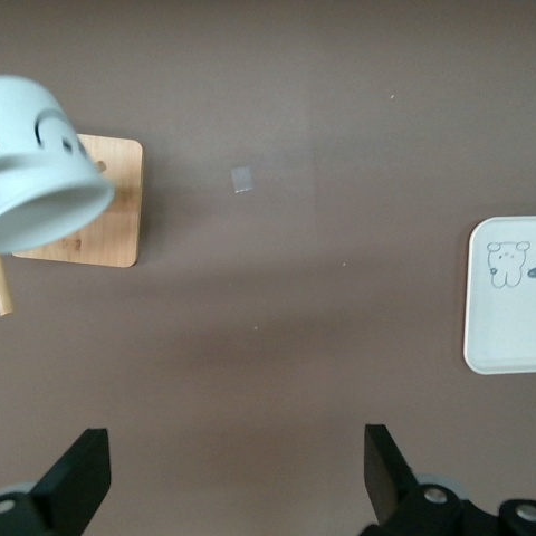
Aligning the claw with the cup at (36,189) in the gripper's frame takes 13 centimeters to the left and 10 centimeters up.
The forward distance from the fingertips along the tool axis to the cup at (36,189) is 11 centimeters.
